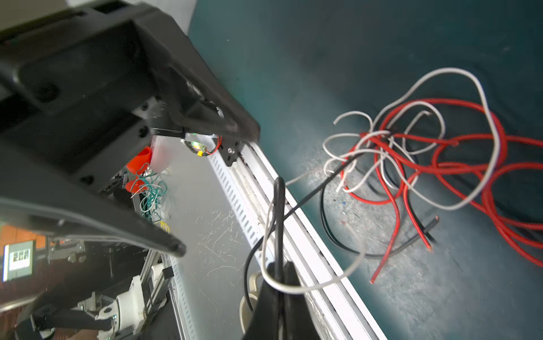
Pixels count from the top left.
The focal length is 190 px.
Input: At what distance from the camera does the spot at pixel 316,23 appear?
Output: Approx. 0.247 metres.
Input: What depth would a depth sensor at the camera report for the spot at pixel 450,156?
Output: Approx. 0.159 metres.
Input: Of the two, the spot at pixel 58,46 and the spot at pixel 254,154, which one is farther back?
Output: The spot at pixel 254,154.
